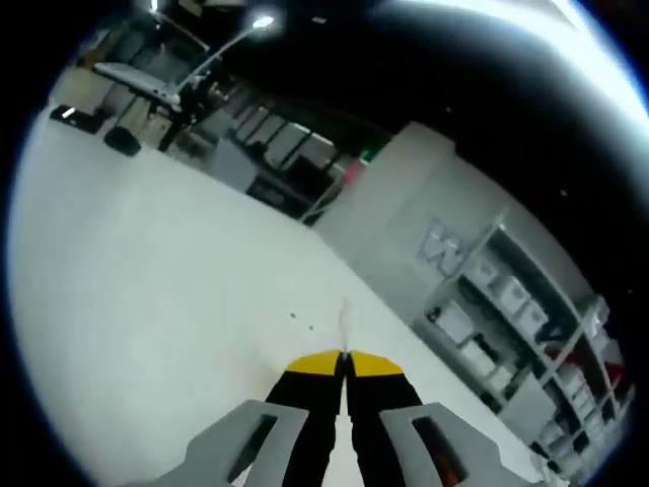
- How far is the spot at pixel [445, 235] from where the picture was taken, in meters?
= 2.429
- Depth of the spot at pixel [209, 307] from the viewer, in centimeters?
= 19.7
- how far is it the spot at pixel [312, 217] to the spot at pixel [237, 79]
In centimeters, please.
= 341.7
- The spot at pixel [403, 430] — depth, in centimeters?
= 4.4
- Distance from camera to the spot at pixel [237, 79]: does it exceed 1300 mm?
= yes
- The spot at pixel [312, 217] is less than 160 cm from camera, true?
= no
